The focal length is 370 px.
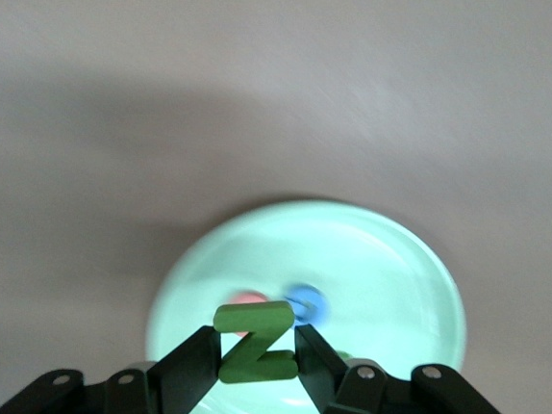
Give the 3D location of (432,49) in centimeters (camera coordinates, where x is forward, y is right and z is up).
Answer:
(21.7, 9.3, 9.3)

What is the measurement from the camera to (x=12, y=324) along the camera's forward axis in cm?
24.5

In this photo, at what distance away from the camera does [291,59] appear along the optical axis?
21.5cm

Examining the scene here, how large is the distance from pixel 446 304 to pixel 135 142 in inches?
8.64

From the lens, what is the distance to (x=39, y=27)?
20.4 cm

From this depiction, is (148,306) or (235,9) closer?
(235,9)

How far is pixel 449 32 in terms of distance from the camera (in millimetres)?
215

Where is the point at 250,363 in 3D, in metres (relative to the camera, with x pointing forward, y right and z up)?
(0.142, -0.010, -0.060)

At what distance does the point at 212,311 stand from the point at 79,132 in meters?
0.136

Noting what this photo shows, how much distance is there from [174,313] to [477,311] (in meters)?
0.208

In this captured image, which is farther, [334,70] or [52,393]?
[334,70]

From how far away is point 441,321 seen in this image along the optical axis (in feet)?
0.802

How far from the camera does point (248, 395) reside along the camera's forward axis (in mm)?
263

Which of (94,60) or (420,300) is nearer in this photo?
(94,60)

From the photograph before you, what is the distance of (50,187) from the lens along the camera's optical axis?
0.737 ft

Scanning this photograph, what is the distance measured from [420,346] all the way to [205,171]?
187mm

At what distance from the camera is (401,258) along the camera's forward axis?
23.7cm

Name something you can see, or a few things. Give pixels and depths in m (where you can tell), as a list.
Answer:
- blue letter [306,301]: 0.245 m
- red letter [249,299]
- pale green plate [405,277]: 0.243 m
